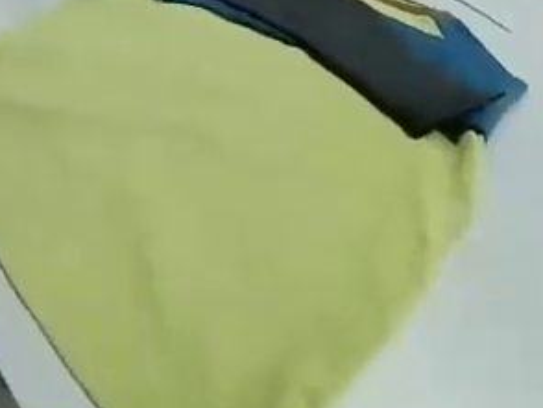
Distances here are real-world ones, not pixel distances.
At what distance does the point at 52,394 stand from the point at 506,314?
0.199m

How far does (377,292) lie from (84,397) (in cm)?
12.0

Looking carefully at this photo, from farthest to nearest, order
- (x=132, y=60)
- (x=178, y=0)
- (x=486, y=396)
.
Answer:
(x=178, y=0) > (x=132, y=60) > (x=486, y=396)

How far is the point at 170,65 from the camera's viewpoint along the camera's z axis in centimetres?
22.8

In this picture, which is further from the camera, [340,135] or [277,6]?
[277,6]

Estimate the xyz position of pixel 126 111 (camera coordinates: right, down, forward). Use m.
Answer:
(-0.077, -0.052, 0.199)

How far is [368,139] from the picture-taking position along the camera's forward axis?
0.206m

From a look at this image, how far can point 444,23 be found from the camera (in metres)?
0.328

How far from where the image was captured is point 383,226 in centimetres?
17.2

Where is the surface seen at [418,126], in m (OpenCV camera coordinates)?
(0.088, -0.047, 0.218)

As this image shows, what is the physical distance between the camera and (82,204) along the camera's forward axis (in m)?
0.159

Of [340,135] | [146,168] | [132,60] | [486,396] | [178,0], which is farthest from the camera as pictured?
[178,0]

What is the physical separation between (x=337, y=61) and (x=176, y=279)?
7.10 inches

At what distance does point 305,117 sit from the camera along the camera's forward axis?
21.0 cm

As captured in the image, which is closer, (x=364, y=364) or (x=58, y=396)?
(x=58, y=396)

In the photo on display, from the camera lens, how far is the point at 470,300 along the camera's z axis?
160 mm

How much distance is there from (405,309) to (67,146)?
7.00 inches

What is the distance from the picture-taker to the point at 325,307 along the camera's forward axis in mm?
145

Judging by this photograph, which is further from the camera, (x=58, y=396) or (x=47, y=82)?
(x=47, y=82)

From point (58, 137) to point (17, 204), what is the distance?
0.149 feet

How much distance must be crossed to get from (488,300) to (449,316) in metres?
0.027

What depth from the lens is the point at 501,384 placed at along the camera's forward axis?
13.7 centimetres

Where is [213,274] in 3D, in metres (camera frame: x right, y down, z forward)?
(-0.022, 0.027, 0.147)
